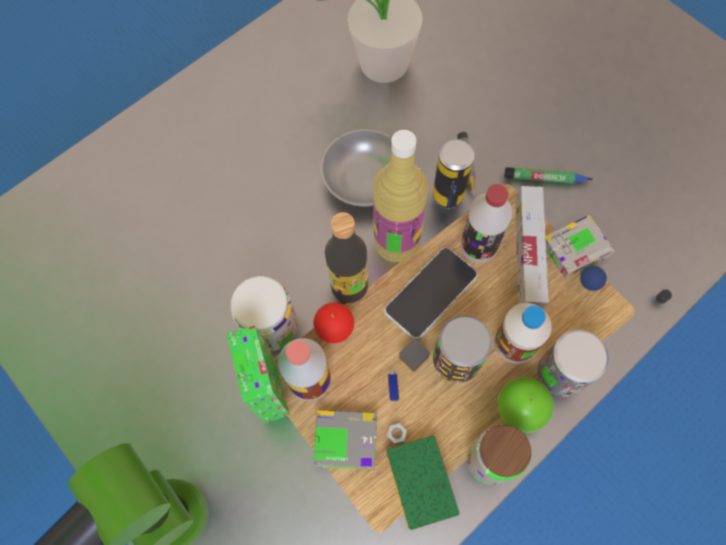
Looking through the camera, the bowl located at column 356, row 165 is about 1143 mm away.
Looking through the camera, point column 486, row 463 is about 839 mm away.
Looking through the camera, the bottle located at column 486, row 224 is about 956 mm away.
Looking through the camera, the plug located at column 393, row 386 is about 1000 mm away.
Looking through the camera, the sponge located at column 422, row 482 is about 923 mm away.
Looking through the camera, point column 593, row 429 is about 1676 mm away.
Point column 313, row 336 lies at roughly 1037 mm from the camera.
